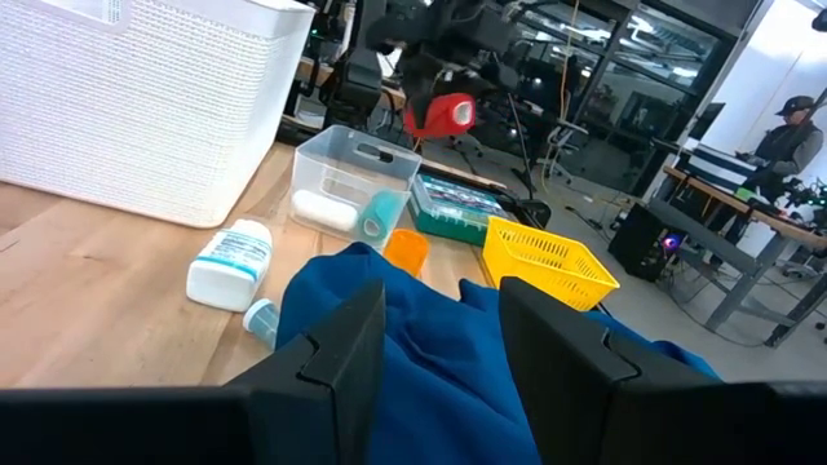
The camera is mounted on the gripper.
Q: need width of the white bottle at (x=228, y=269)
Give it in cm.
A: 4.8
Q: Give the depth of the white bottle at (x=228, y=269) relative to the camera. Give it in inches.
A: 12.3
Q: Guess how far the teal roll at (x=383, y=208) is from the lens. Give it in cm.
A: 48.6
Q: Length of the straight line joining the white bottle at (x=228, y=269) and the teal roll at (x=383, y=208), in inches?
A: 8.3
